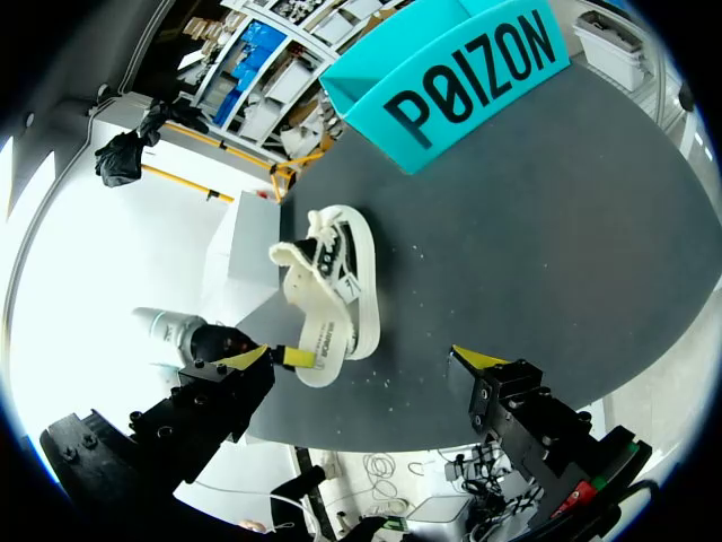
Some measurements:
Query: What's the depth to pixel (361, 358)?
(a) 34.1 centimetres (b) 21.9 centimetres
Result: a
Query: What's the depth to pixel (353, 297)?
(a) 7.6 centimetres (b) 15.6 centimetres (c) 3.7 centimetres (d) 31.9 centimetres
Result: d
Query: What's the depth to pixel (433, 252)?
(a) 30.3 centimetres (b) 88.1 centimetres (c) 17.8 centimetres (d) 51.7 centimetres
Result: a
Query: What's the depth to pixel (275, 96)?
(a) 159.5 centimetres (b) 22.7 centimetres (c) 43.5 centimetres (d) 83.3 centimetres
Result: a
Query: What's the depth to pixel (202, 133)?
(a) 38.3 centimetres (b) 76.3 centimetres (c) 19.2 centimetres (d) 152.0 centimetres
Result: d
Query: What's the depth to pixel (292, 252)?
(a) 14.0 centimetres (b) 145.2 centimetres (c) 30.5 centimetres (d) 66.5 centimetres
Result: c
